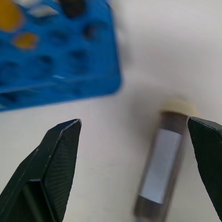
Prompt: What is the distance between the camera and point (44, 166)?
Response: Roughly 6.2 centimeters.

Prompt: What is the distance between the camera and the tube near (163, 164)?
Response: Roughly 14.4 centimeters.

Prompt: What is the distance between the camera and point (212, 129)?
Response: Roughly 7.6 centimeters.

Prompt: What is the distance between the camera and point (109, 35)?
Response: Roughly 17.2 centimeters.

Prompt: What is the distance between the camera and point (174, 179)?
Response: Roughly 15.1 centimeters.

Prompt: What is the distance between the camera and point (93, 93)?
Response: Roughly 18.9 centimeters.

